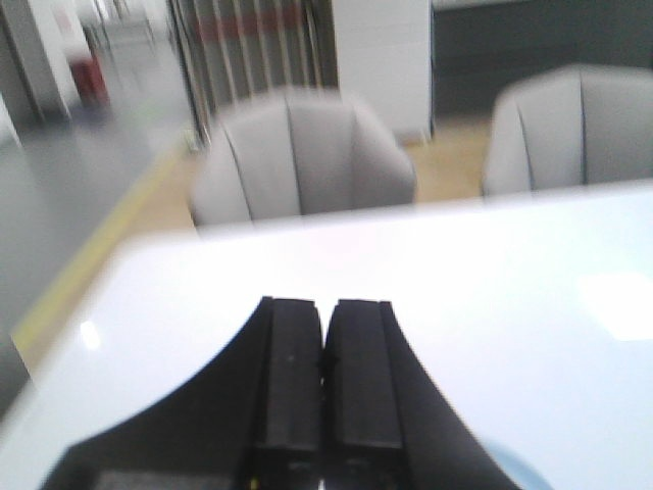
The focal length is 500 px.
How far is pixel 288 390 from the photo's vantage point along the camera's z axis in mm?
84

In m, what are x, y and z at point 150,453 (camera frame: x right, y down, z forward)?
(-0.022, 0.029, 0.063)

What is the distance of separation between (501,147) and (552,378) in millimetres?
602

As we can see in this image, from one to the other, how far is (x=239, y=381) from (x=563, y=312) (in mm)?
639

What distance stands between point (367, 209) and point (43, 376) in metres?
0.735

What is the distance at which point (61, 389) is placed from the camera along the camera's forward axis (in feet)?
1.984

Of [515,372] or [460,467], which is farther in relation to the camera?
[515,372]

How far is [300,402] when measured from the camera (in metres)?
0.081

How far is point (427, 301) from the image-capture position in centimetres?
68.0

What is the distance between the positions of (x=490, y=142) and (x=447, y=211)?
0.789ft

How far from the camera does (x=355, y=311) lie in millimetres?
108

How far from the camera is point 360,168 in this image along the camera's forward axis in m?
1.150

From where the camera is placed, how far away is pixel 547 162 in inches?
42.25

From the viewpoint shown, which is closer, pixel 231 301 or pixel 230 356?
pixel 230 356

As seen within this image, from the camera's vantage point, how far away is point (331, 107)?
1.172 metres

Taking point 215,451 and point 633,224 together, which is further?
point 633,224

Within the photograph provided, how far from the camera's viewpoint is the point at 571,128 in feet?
3.531

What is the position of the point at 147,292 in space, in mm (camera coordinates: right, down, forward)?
(-277, 108, 774)

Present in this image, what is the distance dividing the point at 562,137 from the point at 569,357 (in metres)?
0.648

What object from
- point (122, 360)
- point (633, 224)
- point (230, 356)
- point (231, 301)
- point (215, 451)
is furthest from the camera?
point (633, 224)

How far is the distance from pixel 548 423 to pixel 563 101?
0.793 metres

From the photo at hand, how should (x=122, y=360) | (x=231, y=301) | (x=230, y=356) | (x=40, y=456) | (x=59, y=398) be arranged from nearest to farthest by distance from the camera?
(x=230, y=356) < (x=40, y=456) < (x=59, y=398) < (x=122, y=360) < (x=231, y=301)

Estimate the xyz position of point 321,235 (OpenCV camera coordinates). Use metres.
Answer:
(-0.010, 0.023, 0.882)
